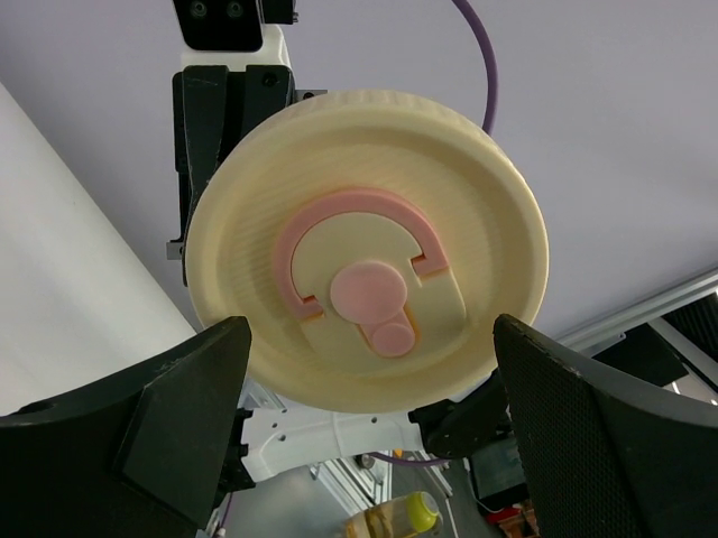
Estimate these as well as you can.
Which has the lower depth value, pixel x=240, y=355 or pixel x=21, y=316?
Pretty sure it's pixel x=240, y=355.
I want the one farther from the camera, pixel x=534, y=281 or pixel x=417, y=372.
Pixel x=417, y=372 is the more distant one.
I'm wondering how far pixel x=417, y=372 is from pixel x=340, y=463. A rough figure will do.
Estimated: 88 cm.
